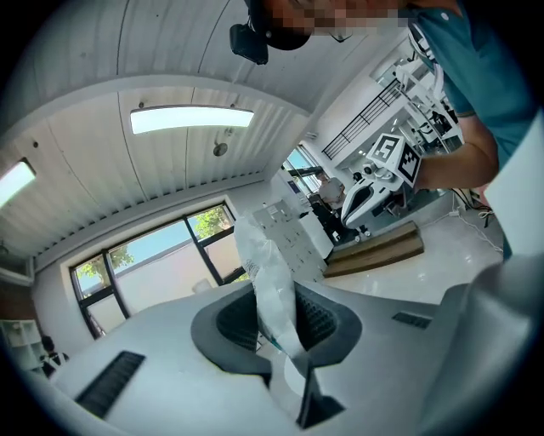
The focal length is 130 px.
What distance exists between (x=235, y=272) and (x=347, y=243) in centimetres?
283.8

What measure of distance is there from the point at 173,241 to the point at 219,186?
65.21 inches

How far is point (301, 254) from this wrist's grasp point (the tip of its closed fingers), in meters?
2.832

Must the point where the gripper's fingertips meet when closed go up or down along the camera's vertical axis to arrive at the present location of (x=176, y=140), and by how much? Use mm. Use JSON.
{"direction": "up", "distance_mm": 1136}

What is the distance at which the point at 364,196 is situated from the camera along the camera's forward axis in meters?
0.254

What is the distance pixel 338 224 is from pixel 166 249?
4.589 m

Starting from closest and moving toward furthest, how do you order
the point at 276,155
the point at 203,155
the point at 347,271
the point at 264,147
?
the point at 203,155 < the point at 347,271 < the point at 264,147 < the point at 276,155

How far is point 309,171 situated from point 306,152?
2.556m

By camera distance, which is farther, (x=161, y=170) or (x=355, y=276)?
(x=355, y=276)

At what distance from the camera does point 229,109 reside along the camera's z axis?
46.01 inches

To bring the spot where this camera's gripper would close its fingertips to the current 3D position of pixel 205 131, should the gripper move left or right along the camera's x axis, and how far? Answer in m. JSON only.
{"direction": "left", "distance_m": 1.034}

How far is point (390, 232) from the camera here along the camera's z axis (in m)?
2.058

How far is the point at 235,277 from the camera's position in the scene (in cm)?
269.0

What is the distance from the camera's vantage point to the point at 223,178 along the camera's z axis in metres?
3.078

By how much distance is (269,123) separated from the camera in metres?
2.282

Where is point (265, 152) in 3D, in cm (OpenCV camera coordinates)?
(-17.9, -166.9, 316.1)

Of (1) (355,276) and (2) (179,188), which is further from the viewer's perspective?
(2) (179,188)

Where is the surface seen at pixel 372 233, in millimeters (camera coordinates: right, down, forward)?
(2272, 407, 2479)

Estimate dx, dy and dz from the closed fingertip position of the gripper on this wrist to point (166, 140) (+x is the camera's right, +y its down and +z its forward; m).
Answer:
(-1.470, -1.085, 1.214)

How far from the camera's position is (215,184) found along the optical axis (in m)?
2.945

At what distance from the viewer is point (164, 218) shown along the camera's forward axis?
87.35 inches

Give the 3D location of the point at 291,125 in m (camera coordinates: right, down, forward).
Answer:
(0.454, -2.106, 2.632)

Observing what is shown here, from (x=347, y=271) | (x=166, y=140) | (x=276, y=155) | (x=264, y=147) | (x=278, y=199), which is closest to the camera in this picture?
(x=166, y=140)

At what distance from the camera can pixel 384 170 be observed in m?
0.208

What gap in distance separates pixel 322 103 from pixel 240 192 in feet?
9.377

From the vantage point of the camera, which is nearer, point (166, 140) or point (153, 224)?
point (166, 140)

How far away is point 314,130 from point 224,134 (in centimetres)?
1001.7
